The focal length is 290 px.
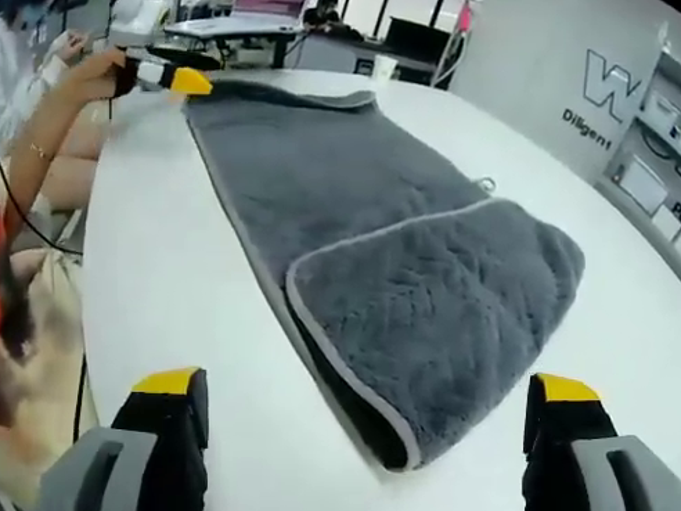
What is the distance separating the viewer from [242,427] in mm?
126

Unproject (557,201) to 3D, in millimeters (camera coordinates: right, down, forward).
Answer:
(428, -104, 457)

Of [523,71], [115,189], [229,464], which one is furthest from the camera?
[523,71]

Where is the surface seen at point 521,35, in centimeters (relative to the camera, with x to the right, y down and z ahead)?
(157.1, -194.6, 165.7)

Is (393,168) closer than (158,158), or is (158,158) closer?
(158,158)

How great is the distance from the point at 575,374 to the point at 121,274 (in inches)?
14.79

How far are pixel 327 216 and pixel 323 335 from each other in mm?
117

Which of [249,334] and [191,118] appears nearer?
[249,334]

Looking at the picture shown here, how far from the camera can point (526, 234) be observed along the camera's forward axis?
29.1cm

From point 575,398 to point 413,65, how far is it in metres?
2.77

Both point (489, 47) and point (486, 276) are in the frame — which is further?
point (489, 47)

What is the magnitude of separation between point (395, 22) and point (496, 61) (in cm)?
172.5

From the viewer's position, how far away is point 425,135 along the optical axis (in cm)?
49.0

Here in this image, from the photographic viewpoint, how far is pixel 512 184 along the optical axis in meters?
0.44

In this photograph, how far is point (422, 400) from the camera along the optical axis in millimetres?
136

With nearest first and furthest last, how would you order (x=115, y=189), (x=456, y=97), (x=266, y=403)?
(x=266, y=403), (x=115, y=189), (x=456, y=97)

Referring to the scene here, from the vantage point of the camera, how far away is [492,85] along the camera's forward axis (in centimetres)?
208.2

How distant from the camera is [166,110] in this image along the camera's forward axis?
0.37m

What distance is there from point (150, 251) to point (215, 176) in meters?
0.11

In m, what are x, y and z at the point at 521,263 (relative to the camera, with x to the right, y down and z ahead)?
(0.177, 0.010, 0.249)

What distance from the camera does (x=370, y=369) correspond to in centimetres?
14.6

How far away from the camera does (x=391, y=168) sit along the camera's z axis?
1.113ft

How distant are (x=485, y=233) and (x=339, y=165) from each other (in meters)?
0.17
